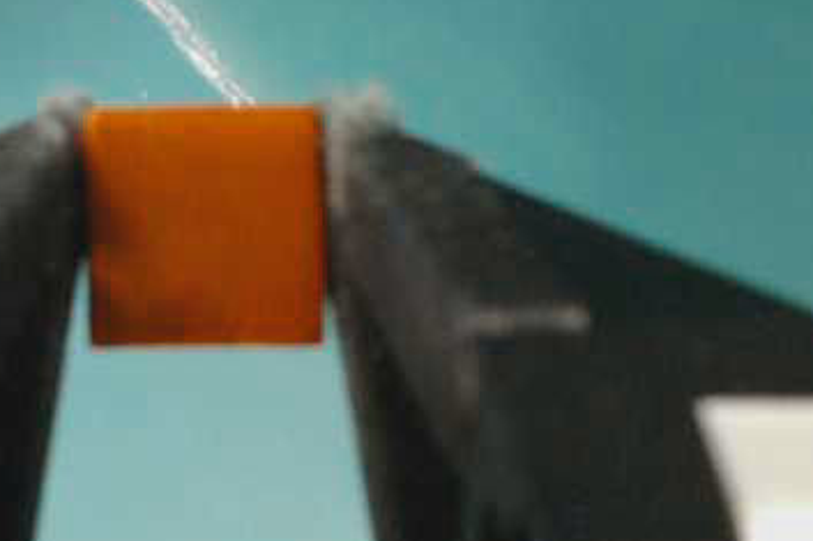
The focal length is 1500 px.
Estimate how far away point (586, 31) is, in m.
0.304
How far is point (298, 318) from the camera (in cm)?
15.1
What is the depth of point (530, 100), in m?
0.307
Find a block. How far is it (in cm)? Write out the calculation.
Pixel: (203, 192)
Edges: (88, 225), (323, 225)
Size in the image = 323 - 88 = 235 px
Physical size ~ 2.4 cm
Depth = focal length * physical size / size in the image = 1500 * 2.4 / 235 = 15.3 cm
